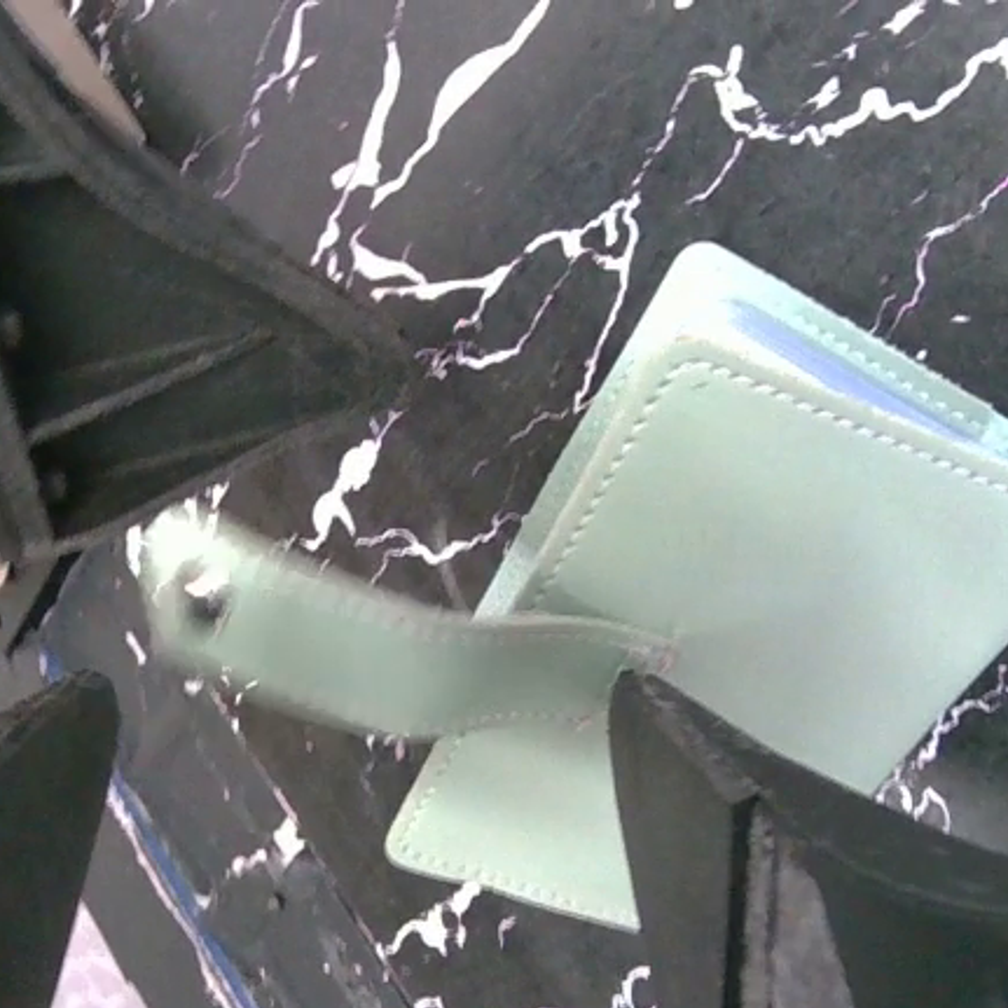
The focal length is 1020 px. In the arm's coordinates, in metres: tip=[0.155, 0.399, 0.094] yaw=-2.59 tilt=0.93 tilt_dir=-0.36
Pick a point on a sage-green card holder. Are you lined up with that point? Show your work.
Sage-green card holder: pixel (805, 532)
Where the gripper would land if lowered straight down: (611, 601)
Offset right in the image ≈ 0.052 m
Offset up in the image ≈ 0.024 m
Image right, in the arm's axes = (cos(yaw), sin(yaw)) = (cos(-2.59), sin(-2.59)) = (-0.852, -0.524)
Image up, in the arm's axes = (-sin(yaw), cos(yaw)) = (0.524, -0.852)
Move = offset right × image right + offset up × image up = 0.052 × (-0.852, -0.524) + 0.024 × (0.524, -0.852) = (-0.032, -0.048) m
New position = tip + move = (0.155, 0.399) + (-0.032, -0.048) = (0.123, 0.351) m
Distance to move = √((-0.032)² + (-0.048)²) = 0.058 m
Lined up (within 0.02 m)? 0.058 ≥ 0.02, so no
